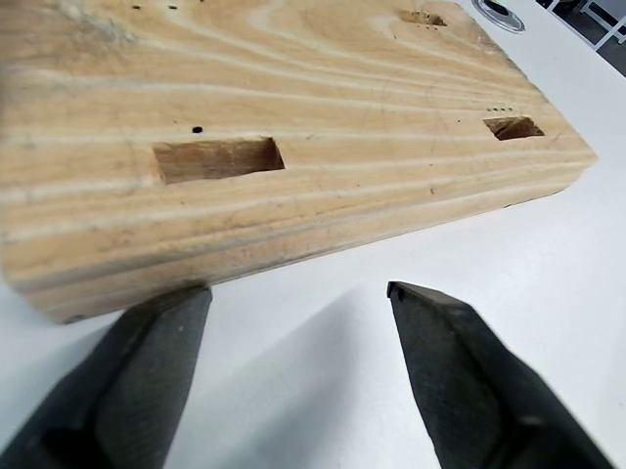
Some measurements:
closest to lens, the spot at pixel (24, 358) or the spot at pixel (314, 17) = spot at pixel (24, 358)
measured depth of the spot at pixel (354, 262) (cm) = 13.0
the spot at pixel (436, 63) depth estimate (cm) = 16.4
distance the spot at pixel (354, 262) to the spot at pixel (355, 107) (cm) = 6.4
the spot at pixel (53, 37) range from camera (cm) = 8.7
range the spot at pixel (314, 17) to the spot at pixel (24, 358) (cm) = 17.6
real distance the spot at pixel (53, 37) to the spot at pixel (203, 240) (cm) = 8.0
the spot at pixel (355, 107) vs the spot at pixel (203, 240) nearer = spot at pixel (203, 240)
